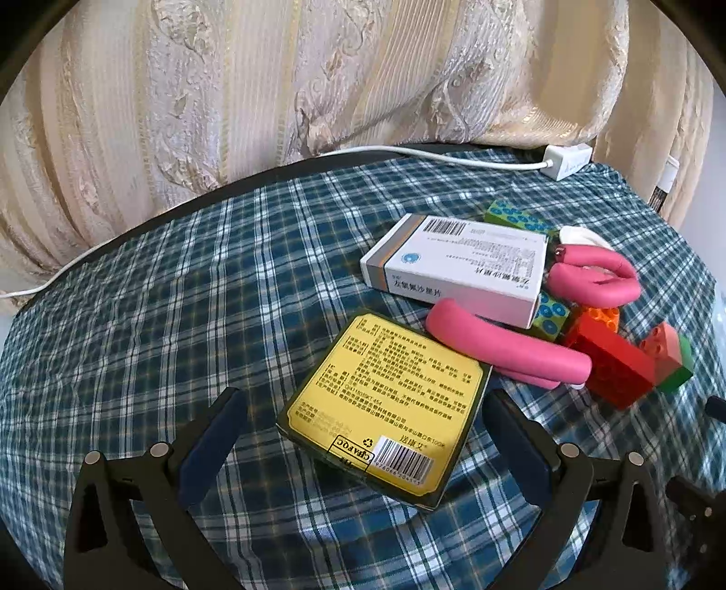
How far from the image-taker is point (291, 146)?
0.918ft

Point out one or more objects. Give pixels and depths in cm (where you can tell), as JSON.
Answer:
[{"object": "yellow-topped green box", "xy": [386, 409], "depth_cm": 9.4}, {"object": "pink foam roller", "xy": [508, 350], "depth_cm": 10.1}, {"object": "red brick", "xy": [608, 363]}, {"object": "white medicine box", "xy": [458, 263], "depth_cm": 13.9}, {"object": "pink-and-green brick", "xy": [672, 359]}]

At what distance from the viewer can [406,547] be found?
3.29 inches

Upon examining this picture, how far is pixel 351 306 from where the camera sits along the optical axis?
0.543ft

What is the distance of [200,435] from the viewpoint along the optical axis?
69 mm

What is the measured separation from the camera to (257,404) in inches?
5.10

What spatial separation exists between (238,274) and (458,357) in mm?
159

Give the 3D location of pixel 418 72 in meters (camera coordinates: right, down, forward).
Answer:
(0.057, -0.246, 0.212)

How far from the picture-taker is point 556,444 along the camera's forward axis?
0.063 meters

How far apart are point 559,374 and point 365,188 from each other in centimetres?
23.2

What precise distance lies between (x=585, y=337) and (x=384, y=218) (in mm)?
171

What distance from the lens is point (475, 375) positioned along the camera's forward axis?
0.103m

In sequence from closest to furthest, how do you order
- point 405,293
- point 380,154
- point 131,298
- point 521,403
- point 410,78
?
point 521,403
point 405,293
point 131,298
point 410,78
point 380,154

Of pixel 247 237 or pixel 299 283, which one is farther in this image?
pixel 247 237

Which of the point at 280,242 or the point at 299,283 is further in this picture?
the point at 280,242

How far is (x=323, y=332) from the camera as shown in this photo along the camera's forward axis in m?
0.154

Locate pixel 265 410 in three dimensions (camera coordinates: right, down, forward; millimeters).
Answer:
(-50, 51, 128)

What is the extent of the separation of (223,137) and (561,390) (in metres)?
0.377
